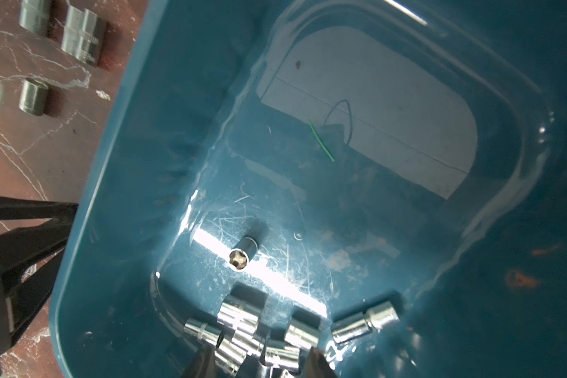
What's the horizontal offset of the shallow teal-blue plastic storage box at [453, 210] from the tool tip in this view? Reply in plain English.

The left-right offset of the shallow teal-blue plastic storage box at [453, 210] with respect to the end effector is 0.096 metres to the right.

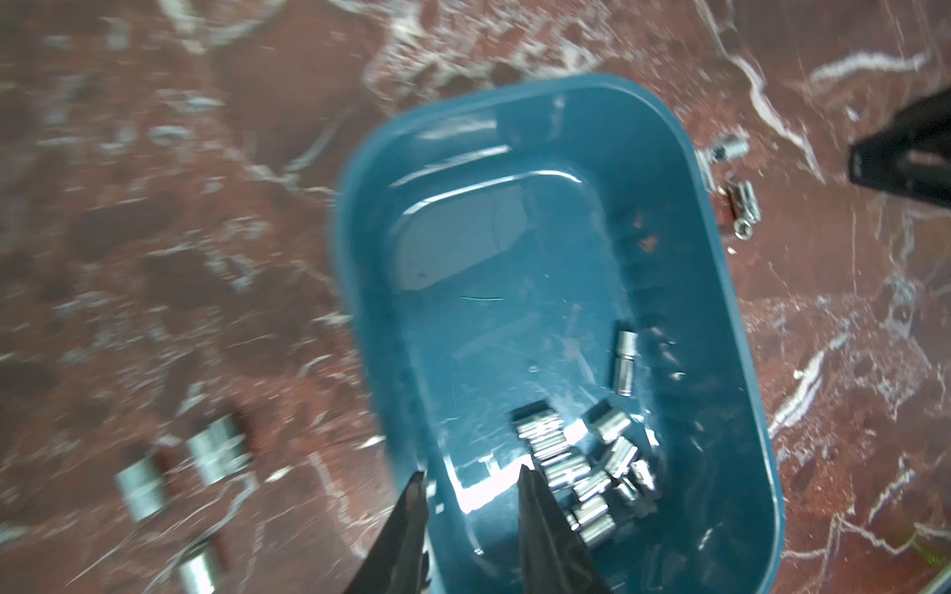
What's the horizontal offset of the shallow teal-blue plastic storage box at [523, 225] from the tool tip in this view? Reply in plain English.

The left-right offset of the shallow teal-blue plastic storage box at [523, 225] with respect to the end effector is 0.029 metres to the right.

